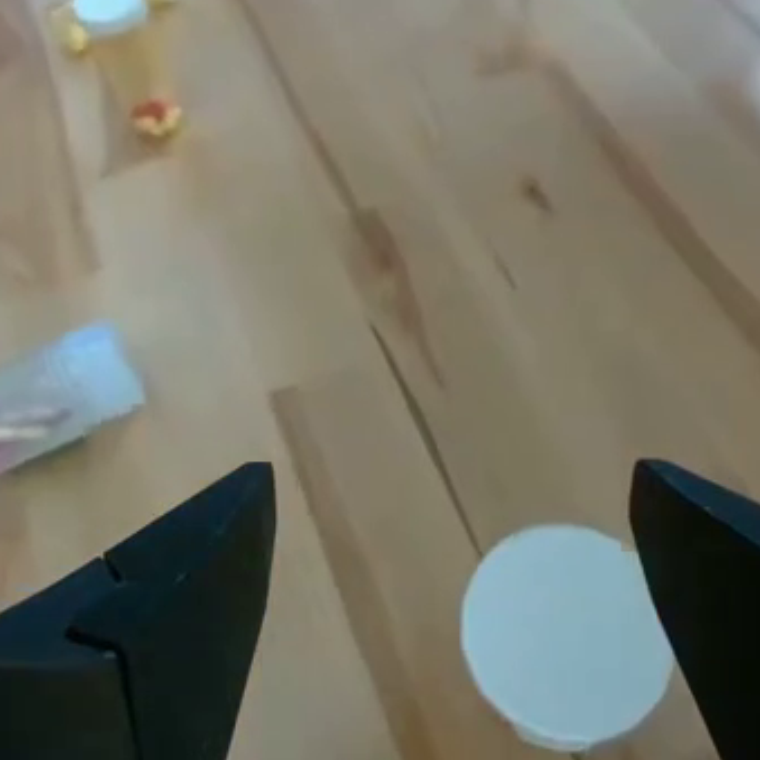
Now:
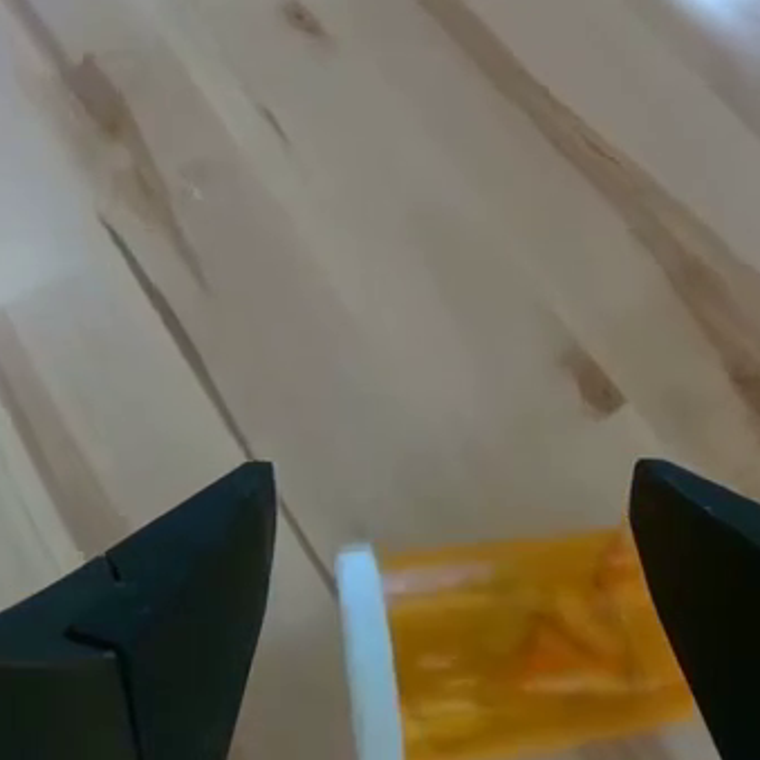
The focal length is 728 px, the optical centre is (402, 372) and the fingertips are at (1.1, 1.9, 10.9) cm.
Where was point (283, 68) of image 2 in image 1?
[516, 230]
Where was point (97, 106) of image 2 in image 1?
[375, 244]
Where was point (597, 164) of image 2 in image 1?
out of view
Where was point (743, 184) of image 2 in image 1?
out of view
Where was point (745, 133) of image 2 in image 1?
out of view
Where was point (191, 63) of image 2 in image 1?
[447, 220]
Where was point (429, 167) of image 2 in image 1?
[622, 320]
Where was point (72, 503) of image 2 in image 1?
[335, 545]
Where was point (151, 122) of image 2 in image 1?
[414, 260]
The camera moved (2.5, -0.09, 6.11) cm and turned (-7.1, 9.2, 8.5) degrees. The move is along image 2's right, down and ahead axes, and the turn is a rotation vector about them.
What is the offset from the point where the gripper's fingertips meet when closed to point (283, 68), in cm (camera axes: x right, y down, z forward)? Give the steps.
Match in image 1: (516, 230)
Lens distortion: small
Corrected for the turn = (516, 230) rotated by (7.1, -9.2, -8.5) degrees = (371, 128)
Shift in x = 371 − 283 = 88 px
Pixels from centre = 371 − 402 = -31 px
Depth = (focal length × move right − pixels from centre × move ahead) / shift = (728 × 2.5 − (-31) × 6.11) / 88 = (1820 − (-189.41)) / 88 = 2009.41 / 88 = 22.8 cm
Right of the camera = (x − centre x) × depth / focal length = (283 − 402) × 22.8 / 728 = -3.7 cm
Down from the camera = (y − centre y) × depth / focal length = (68 − 372) × 22.8 / 728 = -9.5 cm
From the fingertips = (right, down, depth) − fingertips = (-3.7, -9.5, 22.8) − (1.1, 1.9, 10.9) = (-4.8, -11.4, 11.9) cm
Would the fingertips close on that exact spot? no
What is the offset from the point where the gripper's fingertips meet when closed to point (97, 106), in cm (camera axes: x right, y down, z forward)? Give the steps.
Match in image 1: (375, 244)
Lens distortion: small
Corrected for the turn = (375, 244) rotated by (7.1, -9.2, -8.5) degrees = (227, 159)
Shift in x = 227 − 97 = 130 px
Pixels from centre = 227 − 402 = -175 px
Depth = (focal length × move right − pixels from centre × move ahead) / shift = (728 × 2.5 − (-175) × 6.11) / 130 = (1820 − (-1069.25)) / 130 = 2889.25 / 130 = 22.2 cm
Right of the camera = (x − centre x) × depth / focal length = (97 − 402) × 22.2 / 728 = -9.3 cm
Down from the camera = (y − centre y) × depth / focal length = (106 − 372) × 22.2 / 728 = -8.1 cm
From the fingertips = (right, down, depth) − fingertips = (-9.3, -8.1, 22.2) − (1.1, 1.9, 10.9) = (-10.4, -10.0, 11.3) cm
Would the fingertips close on that exact spot? no
